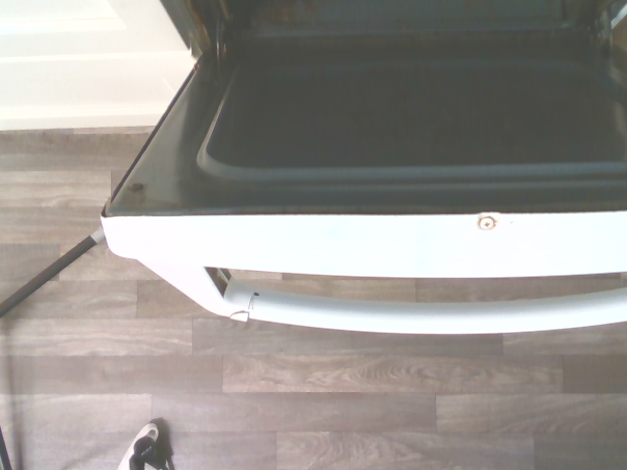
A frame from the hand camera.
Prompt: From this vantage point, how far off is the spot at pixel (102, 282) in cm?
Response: 116 cm

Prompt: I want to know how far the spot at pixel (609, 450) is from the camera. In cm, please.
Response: 113 cm

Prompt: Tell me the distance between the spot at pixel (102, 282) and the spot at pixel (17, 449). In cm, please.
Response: 33 cm

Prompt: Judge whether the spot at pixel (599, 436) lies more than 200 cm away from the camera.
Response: no

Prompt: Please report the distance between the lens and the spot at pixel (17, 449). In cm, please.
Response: 115 cm

